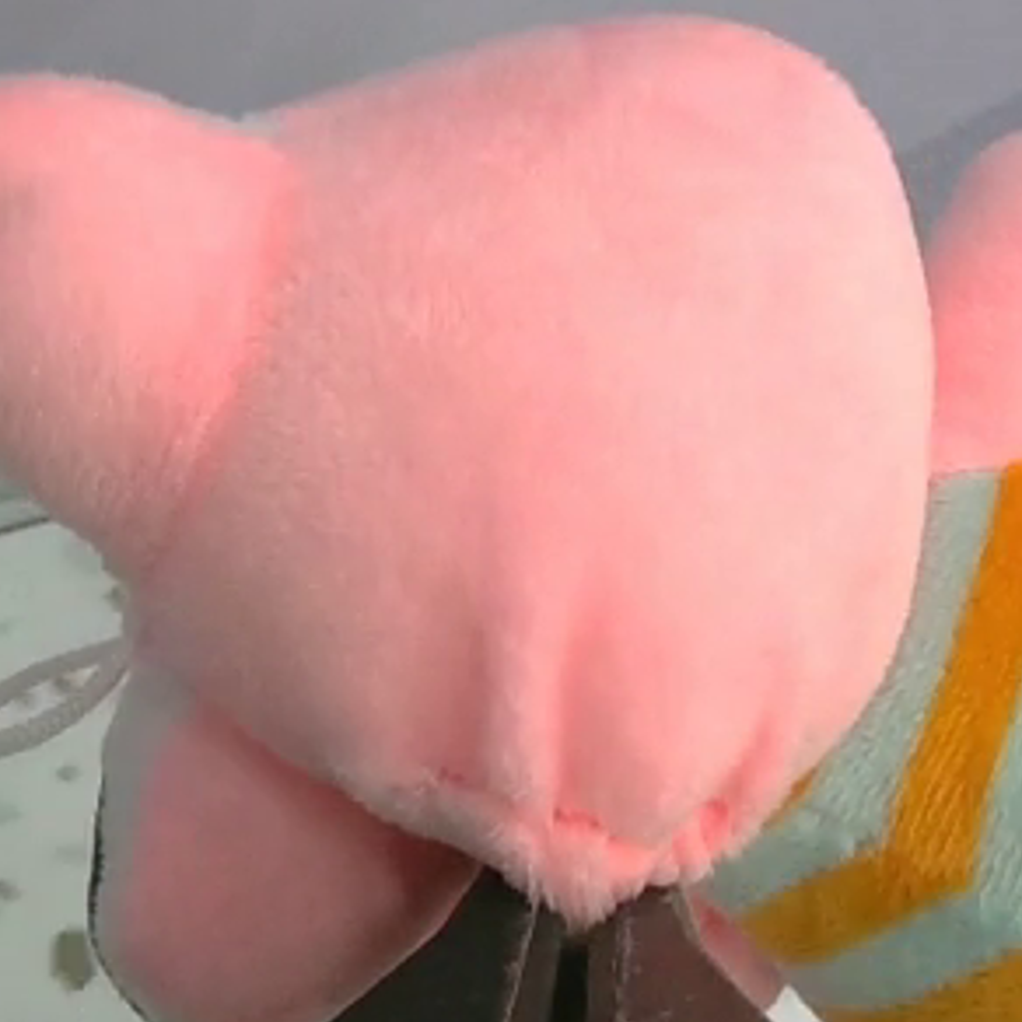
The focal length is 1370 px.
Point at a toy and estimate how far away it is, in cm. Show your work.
Pixel: (600, 523)
Edge pixels: (645, 887), (745, 29)
Size in pixels = √((745 - 645)² + (887 - 29)²) = 864 px
Real size ≈ 6.9 cm
Distance = focal length · real size / size in pixels = 1370 · 6.9 / 864 = 10.9 cm
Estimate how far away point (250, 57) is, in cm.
25.3
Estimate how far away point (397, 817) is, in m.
0.11
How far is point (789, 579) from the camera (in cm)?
10.2
